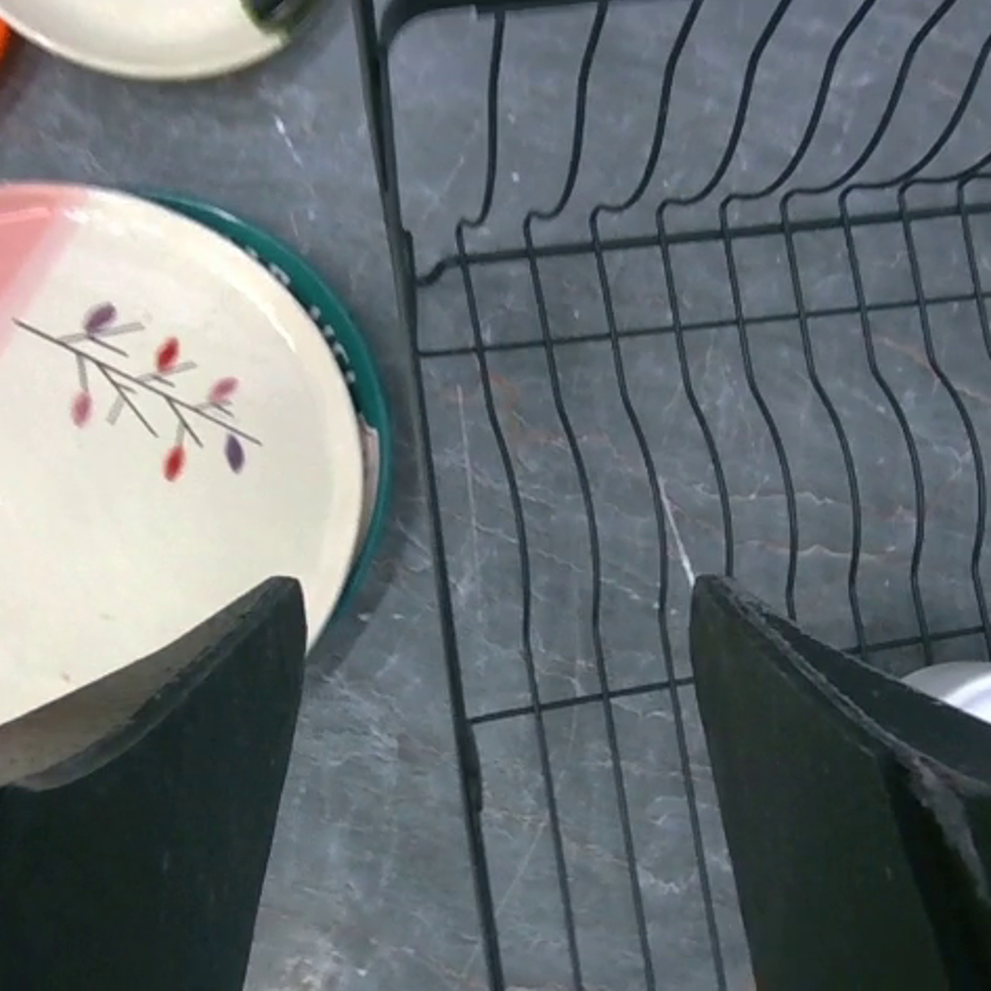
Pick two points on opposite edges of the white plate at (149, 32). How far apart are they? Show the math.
Actual size ≈ 9.7 cm
Edge pixels: (17, 32), (288, 32)
Size in the image = 288 − 17 = 271 px
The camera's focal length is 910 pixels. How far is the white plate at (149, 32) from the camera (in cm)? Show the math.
Depth = focal length × actual size ÷ size in the image = 910 × 9.7 ÷ 271 = 32.6 cm
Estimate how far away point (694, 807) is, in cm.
35.2
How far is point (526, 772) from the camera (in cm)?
34.7
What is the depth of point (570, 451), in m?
0.364
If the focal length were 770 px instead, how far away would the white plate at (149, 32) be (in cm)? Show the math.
Depth = focal length × actual size ÷ size in the image = 770 × 9.7 ÷ 271 = 27.6 cm
